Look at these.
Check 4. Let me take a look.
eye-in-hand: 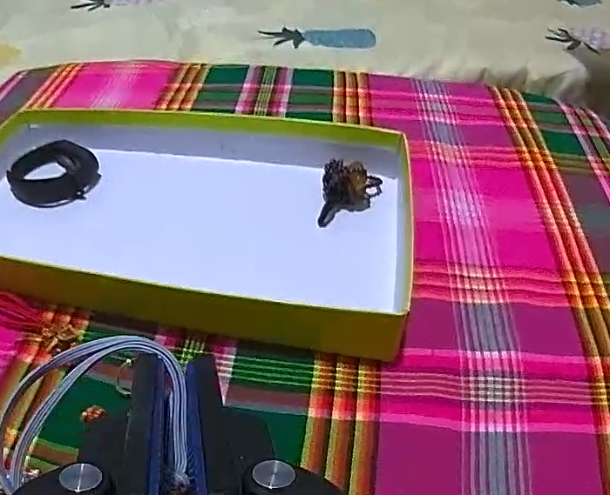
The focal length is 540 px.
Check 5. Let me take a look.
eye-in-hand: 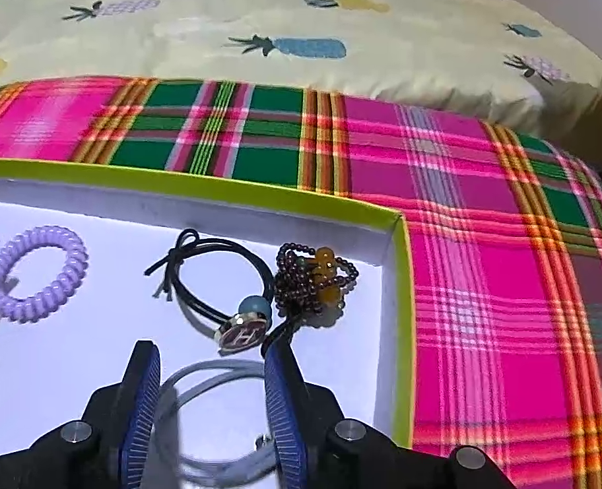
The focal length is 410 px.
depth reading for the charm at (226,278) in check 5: 17.6 centimeters
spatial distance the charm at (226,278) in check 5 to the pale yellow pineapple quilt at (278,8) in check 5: 67.2 centimeters
